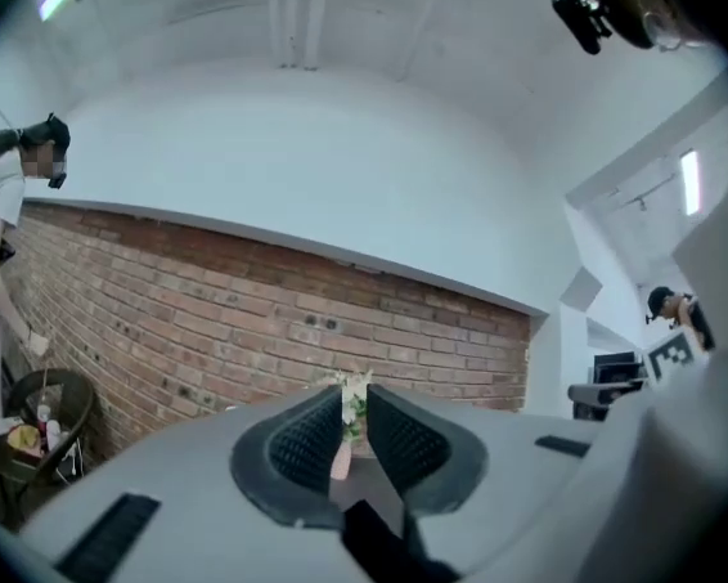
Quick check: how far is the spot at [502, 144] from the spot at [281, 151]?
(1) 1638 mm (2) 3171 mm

(1)

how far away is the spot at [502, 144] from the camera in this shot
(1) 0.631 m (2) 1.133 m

(2)

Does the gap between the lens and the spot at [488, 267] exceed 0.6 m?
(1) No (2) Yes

(2)

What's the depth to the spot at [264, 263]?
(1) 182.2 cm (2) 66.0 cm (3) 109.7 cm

(2)

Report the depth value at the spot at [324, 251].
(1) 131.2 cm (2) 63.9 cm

(2)

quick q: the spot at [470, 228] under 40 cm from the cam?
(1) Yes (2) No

(2)

